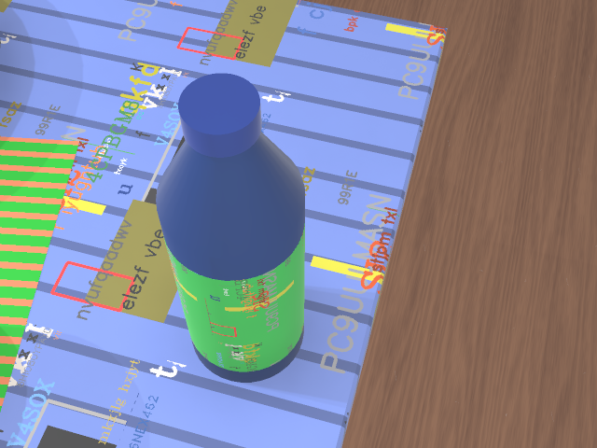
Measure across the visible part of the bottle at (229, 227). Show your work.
Physical size ≈ 6.0 cm
Opposite edges: (161, 227), (304, 227)
Apparent size = 304 − 161 = 143 px
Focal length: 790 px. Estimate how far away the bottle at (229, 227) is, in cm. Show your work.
Distance = focal length × physical size / apparent size = 790 × 6.0 / 143 = 33.1 cm
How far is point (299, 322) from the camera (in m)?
0.412
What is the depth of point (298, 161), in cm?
51.1
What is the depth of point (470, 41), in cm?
179.0
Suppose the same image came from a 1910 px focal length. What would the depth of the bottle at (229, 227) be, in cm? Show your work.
Distance = focal length × physical size / apparent size = 1910 × 6.0 / 143 = 80.1 cm
